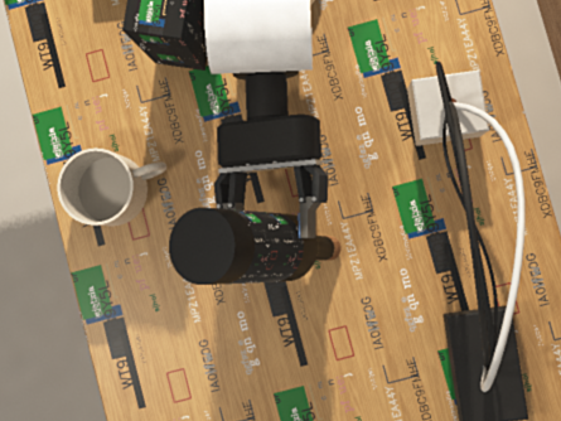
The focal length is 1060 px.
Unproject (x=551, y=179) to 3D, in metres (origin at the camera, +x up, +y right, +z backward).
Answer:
(0.055, 0.483, -1.895)

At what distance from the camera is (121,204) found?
1.321 meters

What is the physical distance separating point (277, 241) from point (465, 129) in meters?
0.283

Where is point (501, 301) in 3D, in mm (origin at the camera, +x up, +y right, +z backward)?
(-111, 268, -1299)

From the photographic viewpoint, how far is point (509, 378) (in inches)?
49.07

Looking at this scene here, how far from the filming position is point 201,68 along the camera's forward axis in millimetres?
1311

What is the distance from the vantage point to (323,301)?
1309mm

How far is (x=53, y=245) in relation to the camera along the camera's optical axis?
6.354 feet

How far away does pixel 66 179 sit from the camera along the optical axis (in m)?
1.257

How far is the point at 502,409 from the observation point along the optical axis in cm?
124.6

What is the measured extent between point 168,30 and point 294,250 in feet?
0.883

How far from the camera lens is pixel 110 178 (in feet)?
4.341

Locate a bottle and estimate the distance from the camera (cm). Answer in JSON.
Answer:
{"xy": [243, 247], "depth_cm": 103.5}

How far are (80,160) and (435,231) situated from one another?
0.441 m
